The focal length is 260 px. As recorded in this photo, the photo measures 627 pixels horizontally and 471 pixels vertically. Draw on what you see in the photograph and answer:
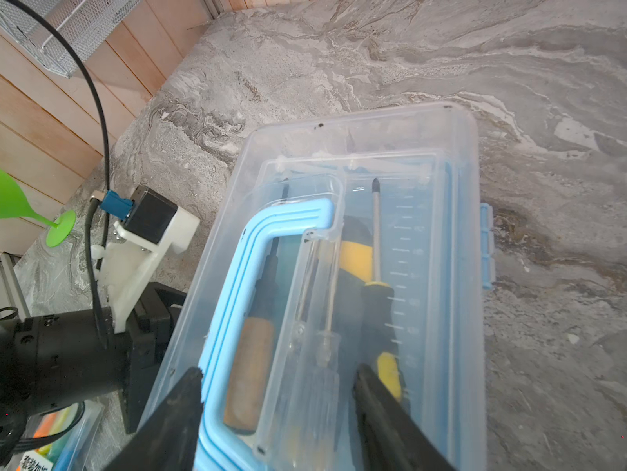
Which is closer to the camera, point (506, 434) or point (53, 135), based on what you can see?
point (506, 434)

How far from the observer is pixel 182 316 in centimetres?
16.9

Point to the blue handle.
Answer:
(240, 293)

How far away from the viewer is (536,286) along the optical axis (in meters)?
0.214

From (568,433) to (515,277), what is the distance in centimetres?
8.8

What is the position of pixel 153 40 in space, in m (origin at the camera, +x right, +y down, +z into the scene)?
(-0.385, -0.440, 0.574)

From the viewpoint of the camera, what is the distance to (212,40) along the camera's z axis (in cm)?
56.7

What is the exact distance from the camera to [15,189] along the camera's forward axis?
35.9 cm

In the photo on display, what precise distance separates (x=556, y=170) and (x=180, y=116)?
53.2 cm

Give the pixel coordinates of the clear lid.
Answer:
(427, 204)

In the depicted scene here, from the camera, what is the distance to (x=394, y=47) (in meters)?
0.368

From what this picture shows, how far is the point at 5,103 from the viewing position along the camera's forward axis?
405 millimetres

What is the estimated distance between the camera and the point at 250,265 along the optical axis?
0.141 m

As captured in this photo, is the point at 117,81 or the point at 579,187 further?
the point at 117,81

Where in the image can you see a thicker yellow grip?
(356, 254)

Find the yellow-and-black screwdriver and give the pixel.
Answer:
(382, 318)

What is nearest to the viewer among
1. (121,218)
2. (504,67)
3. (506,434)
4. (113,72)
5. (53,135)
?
(121,218)

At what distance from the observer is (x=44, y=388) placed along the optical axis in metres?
0.134

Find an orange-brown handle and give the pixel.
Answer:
(252, 367)

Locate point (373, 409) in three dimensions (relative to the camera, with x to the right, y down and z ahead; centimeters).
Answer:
(1.7, 4.7, 8.0)

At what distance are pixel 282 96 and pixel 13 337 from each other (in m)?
0.392

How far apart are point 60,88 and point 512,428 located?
2.629ft
